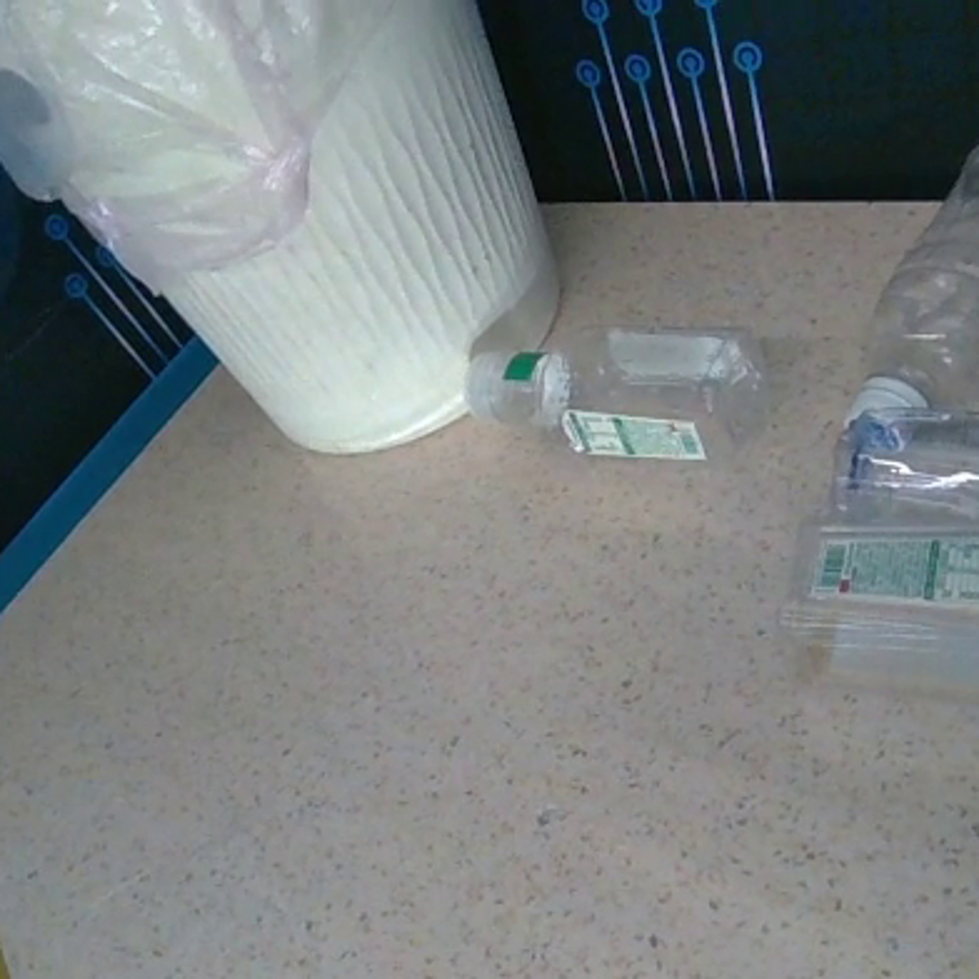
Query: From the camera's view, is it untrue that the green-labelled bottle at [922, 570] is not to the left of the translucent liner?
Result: No.
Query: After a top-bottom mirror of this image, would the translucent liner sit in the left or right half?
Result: Left.
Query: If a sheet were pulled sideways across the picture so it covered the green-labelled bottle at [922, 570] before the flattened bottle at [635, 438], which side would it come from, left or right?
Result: Right.
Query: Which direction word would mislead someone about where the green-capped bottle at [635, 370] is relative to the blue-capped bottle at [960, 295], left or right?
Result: Right.
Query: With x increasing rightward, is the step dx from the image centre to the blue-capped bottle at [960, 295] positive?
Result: Yes.
